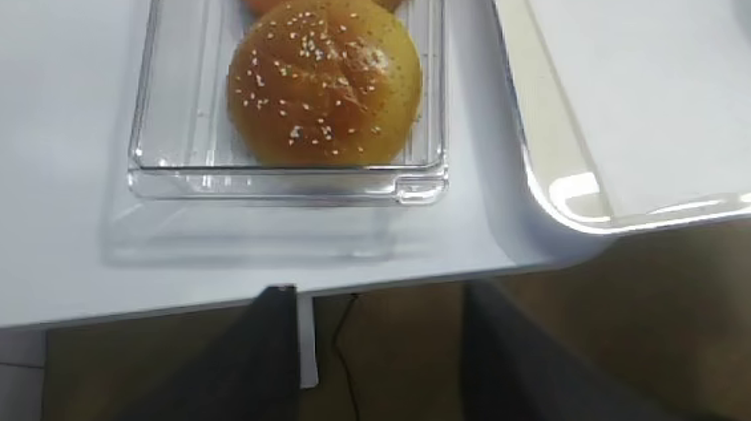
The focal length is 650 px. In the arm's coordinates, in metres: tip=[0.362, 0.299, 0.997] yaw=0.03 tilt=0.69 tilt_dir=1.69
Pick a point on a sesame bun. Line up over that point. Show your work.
Sesame bun: at (326, 75)
Spot straight below the gripper: (417, 409)
Error right in the image ≈ -0.029 m
Error up in the image ≈ 0.132 m
Image right, in the arm's axes = (cos(yaw), sin(yaw)) = (cos(0.03), sin(0.03)) = (1.000, 0.030)
Image up, in the arm's axes = (-sin(yaw), cos(yaw)) = (-0.030, 1.000)
Move = error right * image right + error up * image up = -0.029 * (1.000, 0.030) + 0.132 * (-0.030, 1.000) = (-0.033, 0.131) m
Target = tip + move = (0.362, 0.299) + (-0.033, 0.131) = (0.329, 0.430) m
Length of the move = sqrt((-0.033)^2 + 0.131^2) = 0.135 m
Lined up before moving (within 0.02 m)? 0.135 >= 0.02, so no
